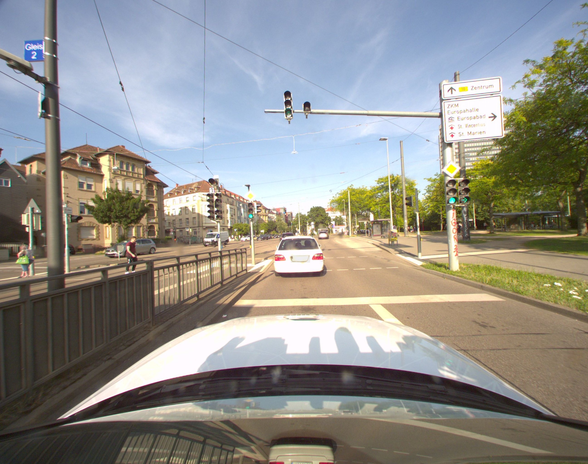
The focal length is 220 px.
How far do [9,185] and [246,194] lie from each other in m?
63.6

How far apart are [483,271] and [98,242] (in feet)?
155

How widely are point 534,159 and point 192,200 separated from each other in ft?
224

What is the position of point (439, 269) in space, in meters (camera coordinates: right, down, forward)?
(4.81, 1.31, 7.47)

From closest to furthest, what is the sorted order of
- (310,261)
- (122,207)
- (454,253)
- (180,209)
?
(310,261)
(454,253)
(122,207)
(180,209)

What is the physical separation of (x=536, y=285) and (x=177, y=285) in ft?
25.6

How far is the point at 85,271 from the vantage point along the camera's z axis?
2.22 m

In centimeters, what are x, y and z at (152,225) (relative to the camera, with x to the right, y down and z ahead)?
(-2740, -95, 4135)

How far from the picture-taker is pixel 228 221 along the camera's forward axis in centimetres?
6998

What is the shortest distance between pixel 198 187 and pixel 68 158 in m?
68.8

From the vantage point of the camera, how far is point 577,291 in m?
4.53

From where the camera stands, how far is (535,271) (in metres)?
6.40

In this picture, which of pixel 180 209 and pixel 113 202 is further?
pixel 180 209

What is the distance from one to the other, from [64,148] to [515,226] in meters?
56.4

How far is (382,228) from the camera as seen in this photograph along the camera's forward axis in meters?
31.3

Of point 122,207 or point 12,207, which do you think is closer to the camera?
point 122,207

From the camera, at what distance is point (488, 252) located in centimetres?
1109

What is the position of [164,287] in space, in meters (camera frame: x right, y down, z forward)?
(-2.12, 0.88, 3.48)

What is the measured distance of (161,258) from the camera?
11.4 ft

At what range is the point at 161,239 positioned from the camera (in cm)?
3912

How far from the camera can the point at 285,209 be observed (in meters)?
37.6

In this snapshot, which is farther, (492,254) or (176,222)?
(176,222)

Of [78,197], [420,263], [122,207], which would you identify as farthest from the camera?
[78,197]
